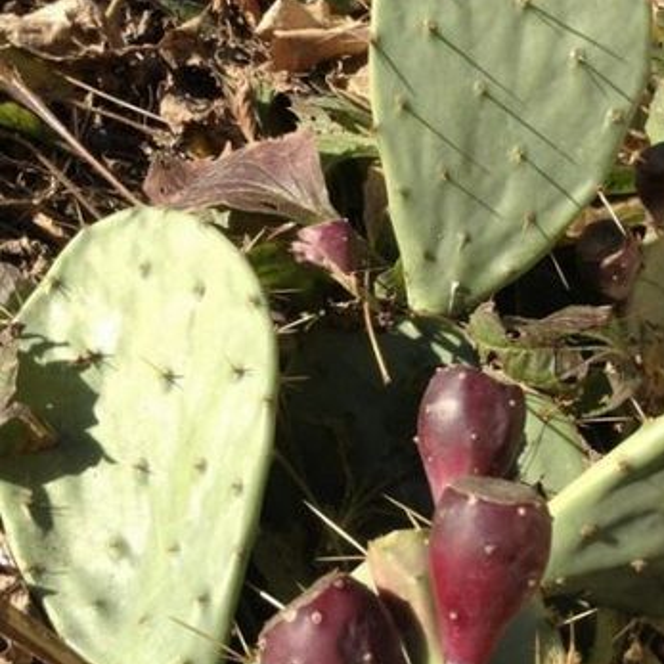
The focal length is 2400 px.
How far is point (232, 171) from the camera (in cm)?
73.8
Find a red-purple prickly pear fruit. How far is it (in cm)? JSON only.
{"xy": [485, 567], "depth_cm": 58.8}
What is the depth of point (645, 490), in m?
0.636
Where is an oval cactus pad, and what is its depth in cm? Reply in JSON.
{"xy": [502, 66], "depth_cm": 70.6}
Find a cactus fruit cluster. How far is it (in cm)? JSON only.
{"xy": [450, 596], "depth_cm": 59.5}
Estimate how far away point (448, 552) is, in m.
0.594
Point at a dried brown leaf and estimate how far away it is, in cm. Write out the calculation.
Position in the image: (249, 180)
Edges: (144, 182), (324, 180)
Span in pixels = √((324 − 144)² + (182 − 180)²) = 180 px
Real span ≈ 5.5 cm
Distance = focal length × real span / span in pixels = 2400 × 5.5 / 180 = 73.3 cm
